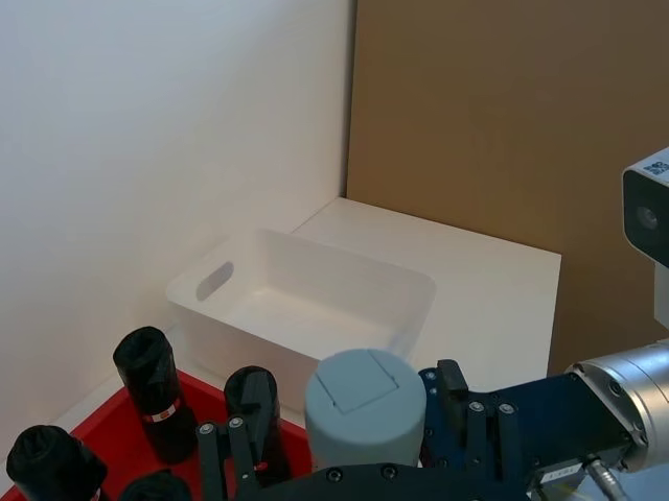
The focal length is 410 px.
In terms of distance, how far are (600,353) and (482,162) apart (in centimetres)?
46.9

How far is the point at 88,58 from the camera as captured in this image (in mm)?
394

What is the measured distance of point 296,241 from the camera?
606mm

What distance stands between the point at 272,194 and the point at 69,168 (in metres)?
0.371

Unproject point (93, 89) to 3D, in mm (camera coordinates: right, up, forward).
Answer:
(-242, 154, 406)

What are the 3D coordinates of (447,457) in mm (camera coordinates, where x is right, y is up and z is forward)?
(51, -98, 188)

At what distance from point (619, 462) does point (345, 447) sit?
5.85 inches

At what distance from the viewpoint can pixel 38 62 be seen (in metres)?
0.357

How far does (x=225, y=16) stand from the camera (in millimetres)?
531

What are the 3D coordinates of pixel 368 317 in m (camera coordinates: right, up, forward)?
(0.047, -0.108, 0.608)

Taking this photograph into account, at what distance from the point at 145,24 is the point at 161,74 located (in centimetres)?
5.2

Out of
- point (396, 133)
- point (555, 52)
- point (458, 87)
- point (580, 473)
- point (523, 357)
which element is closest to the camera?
point (580, 473)

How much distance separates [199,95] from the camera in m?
0.530

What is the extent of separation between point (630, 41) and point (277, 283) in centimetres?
65.6

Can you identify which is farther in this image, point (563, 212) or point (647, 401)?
point (563, 212)

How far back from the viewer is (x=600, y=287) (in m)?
0.790

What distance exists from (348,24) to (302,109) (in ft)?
0.713

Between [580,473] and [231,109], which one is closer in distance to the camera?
[580,473]

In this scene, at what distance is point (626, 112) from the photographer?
2.154ft

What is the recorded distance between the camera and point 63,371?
461 mm

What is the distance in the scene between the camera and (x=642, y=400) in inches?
7.78

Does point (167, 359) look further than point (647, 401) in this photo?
Yes

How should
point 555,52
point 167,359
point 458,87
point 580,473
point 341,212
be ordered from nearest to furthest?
point 580,473 → point 167,359 → point 555,52 → point 458,87 → point 341,212
